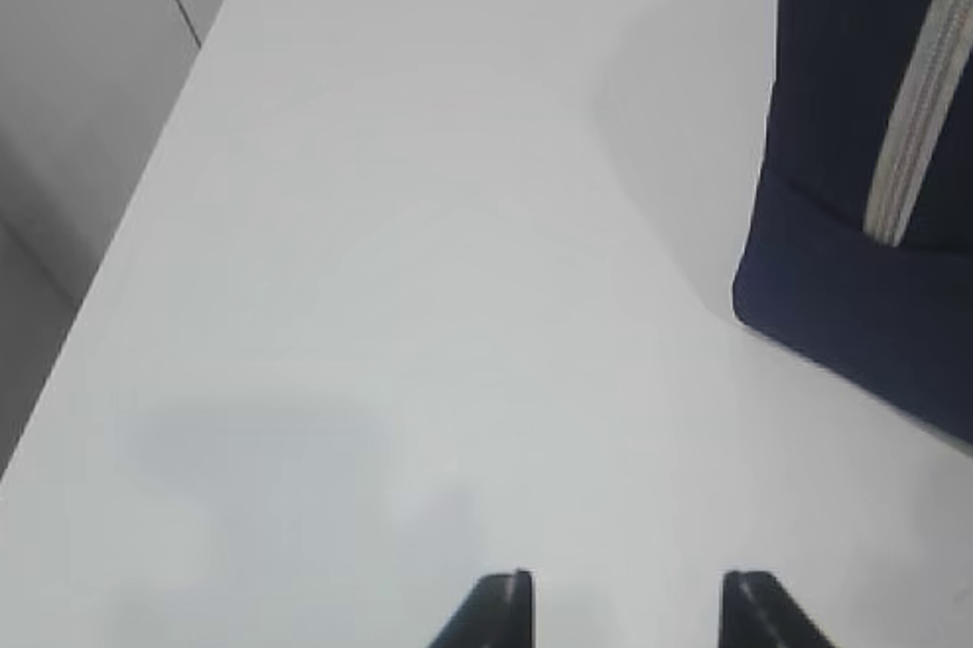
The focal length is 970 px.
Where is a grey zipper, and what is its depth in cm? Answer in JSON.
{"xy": [893, 207], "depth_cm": 26.4}
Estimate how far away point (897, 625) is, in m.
0.298
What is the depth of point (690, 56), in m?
0.481
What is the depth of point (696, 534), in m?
0.323
